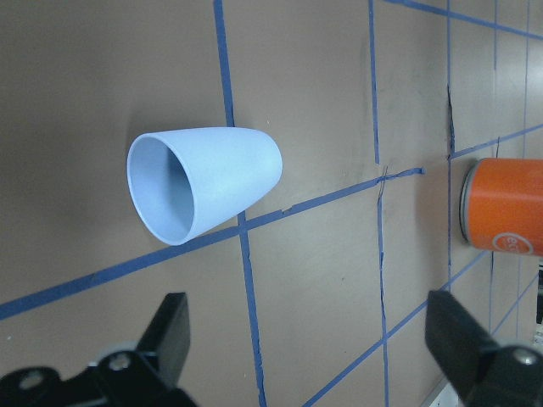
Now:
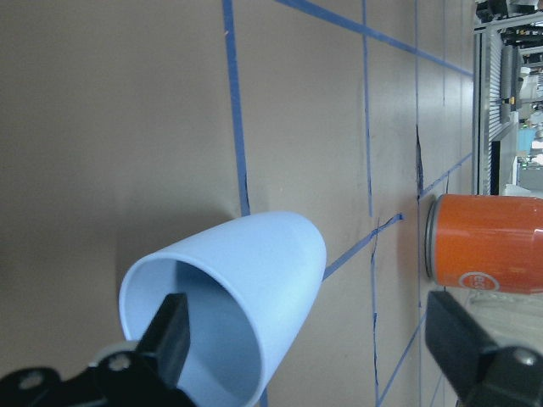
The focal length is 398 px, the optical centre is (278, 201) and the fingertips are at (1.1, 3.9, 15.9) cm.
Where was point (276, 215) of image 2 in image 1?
[240, 129]
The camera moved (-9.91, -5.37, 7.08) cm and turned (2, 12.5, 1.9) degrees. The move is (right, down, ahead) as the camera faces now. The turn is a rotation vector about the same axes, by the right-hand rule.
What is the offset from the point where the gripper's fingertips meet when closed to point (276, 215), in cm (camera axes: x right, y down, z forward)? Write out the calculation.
Same point in image 1: (240, 129)
Lens distortion: small
Corrected for the turn = (240, 129) rotated by (-2, -12.5, -1.9) degrees = (147, 143)
Shift in x = 147 - 276 = -129 px
Pixels from centre = 147 - 278 = -131 px
Depth = (focal length * move right - pixels from centre * move ahead) / shift = (398 * (-9.91) - (-131) * 7.08) / (-129) = (-3944.18 - (-927.48)) / (-129) = -3016.7 / (-129) = 23.4 cm
Right of the camera = (x - centre x) * depth / focal length = (276 - 278) * 23.4 / 398 = -0.1 cm
Down from the camera = (y - centre y) * depth / focal length = (215 - 201) * 23.4 / 398 = 0.8 cm
Offset = (right, down, depth) - fingertips = (-0.1, 0.8, 23.4) - (1.1, 3.9, 15.9) = (-1.2, -3.1, 7.5) cm
Would the fingertips close on that exact spot? no
